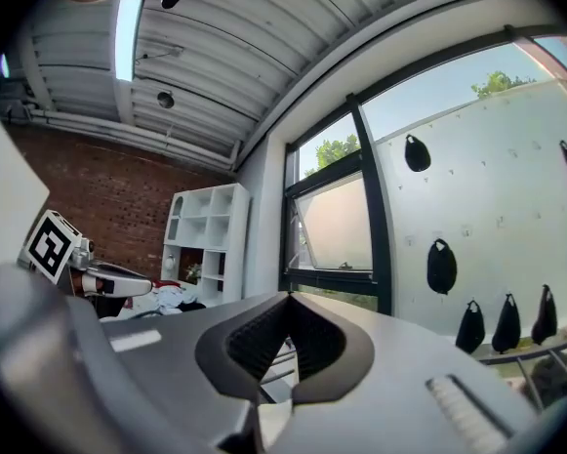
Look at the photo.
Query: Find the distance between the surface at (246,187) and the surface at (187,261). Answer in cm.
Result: 127
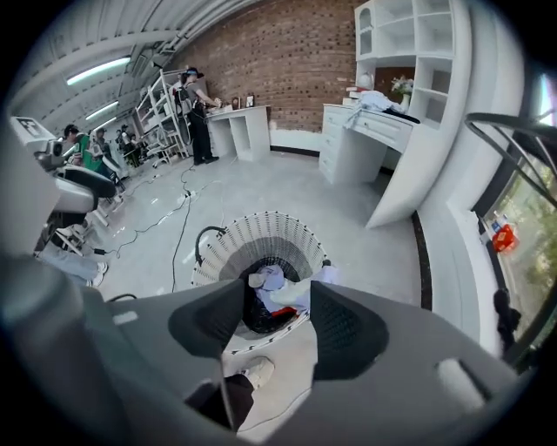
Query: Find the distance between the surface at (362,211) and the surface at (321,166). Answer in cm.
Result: 73
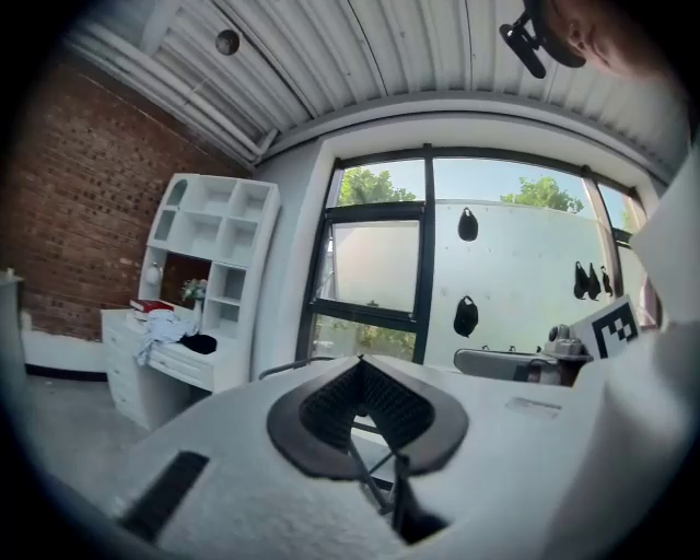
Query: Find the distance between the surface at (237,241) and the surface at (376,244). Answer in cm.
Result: 114
